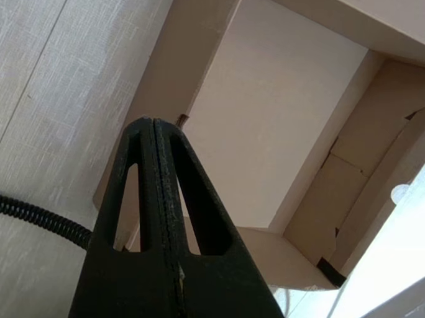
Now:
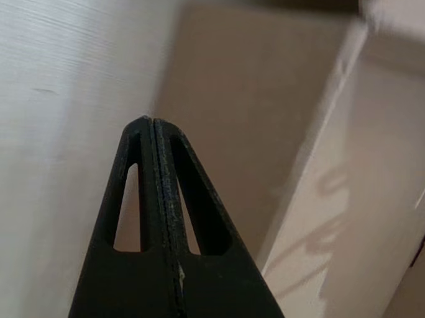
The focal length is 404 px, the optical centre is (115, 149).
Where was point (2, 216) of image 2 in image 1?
[116, 71]
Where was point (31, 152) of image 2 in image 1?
[142, 38]
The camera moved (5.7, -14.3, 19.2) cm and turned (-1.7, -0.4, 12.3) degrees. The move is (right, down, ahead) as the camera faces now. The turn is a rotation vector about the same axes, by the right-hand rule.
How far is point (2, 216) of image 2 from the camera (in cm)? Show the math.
Same point in image 1: (116, 71)
Lens distortion: small
Without the rotation = (116, 71) rotated by (1.7, 0.4, -12.3) degrees = (101, 60)
Parallax in y = 60 - 216 = -156 px
Pixels from centre = 60 - 149 = -89 px
Depth = (focal length × move down - pixels from centre × move ahead) / parallax = (404 × (-14.3) - (-89) × 19.2) / (-156) = (-5777.2 - (-1708.8)) / (-156) = -4068.4 / (-156) = 26.1 cm
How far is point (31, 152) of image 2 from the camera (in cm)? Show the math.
Same point in image 1: (142, 38)
Lens distortion: small
Without the rotation = (142, 38) rotated by (1.7, 0.4, -12.3) degrees = (119, 22)
Parallax in y = 22 - 152 = -130 px
Pixels from centre = 22 - 149 = -127 px
Depth = (focal length × move down - pixels from centre × move ahead) / parallax = (404 × (-14.3) - (-127) × 19.2) / (-130) = (-5777.2 - (-2438.4)) / (-130) = -3338.8 / (-130) = 25.7 cm
